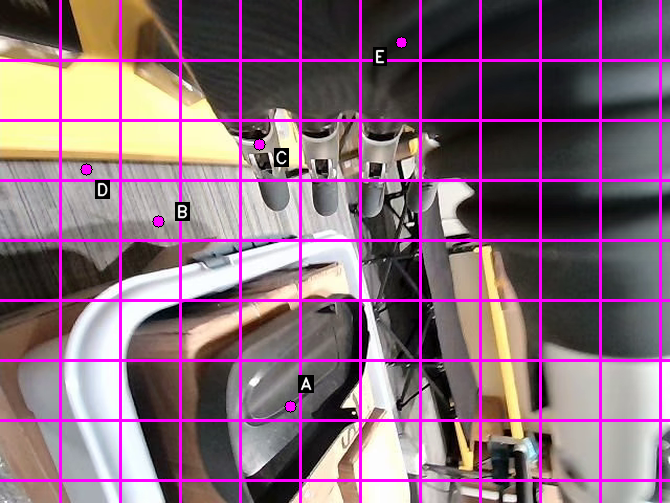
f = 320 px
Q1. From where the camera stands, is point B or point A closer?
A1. Point A, I think.

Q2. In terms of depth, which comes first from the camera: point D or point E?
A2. Point E is the nearer one.

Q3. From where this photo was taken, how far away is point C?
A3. Its depth is about 0.121 meters.

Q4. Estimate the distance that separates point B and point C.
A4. Roughly 0.718 meters in a straight line.

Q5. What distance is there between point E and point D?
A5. Just about 0.765 meters.

